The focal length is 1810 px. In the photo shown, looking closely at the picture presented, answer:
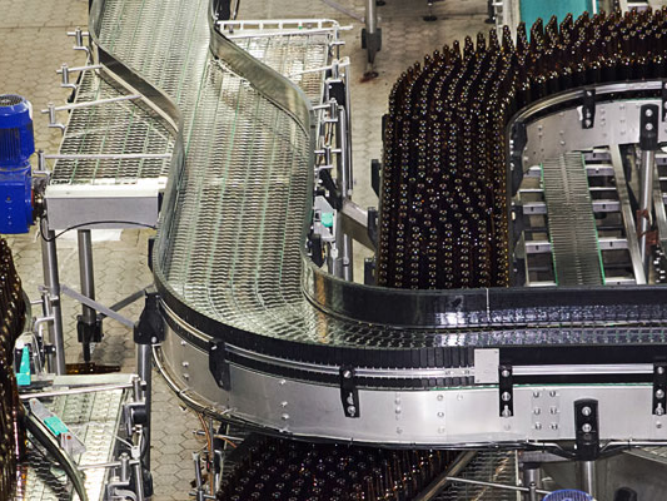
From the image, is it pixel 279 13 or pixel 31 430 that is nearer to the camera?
pixel 31 430

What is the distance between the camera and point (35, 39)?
19.4 metres

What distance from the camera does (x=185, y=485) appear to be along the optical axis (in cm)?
1233

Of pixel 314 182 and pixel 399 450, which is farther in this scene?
pixel 314 182

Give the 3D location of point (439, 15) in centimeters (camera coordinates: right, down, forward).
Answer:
(116, -255, 1980)

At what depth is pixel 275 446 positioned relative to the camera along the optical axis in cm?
1008

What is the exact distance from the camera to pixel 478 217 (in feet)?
35.9

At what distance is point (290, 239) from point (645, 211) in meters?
4.50

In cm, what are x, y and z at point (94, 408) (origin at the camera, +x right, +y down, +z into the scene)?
(-128, 85, 968)

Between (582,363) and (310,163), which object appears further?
(310,163)

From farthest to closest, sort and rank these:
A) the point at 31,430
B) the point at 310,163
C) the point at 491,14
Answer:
the point at 491,14
the point at 310,163
the point at 31,430

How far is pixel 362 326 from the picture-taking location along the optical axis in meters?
10.1

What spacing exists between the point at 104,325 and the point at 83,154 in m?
2.29

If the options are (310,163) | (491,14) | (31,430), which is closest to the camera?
(31,430)

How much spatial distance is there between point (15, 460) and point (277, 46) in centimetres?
633

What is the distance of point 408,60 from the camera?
1867 centimetres

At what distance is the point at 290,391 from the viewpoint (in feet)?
31.9

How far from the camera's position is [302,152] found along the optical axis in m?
12.5

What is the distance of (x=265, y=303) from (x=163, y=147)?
261cm

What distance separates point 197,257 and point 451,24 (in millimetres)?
9024

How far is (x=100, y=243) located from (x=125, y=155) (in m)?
3.17

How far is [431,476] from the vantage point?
10.0 m

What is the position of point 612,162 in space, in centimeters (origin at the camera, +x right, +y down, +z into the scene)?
(248, -79, 1626)
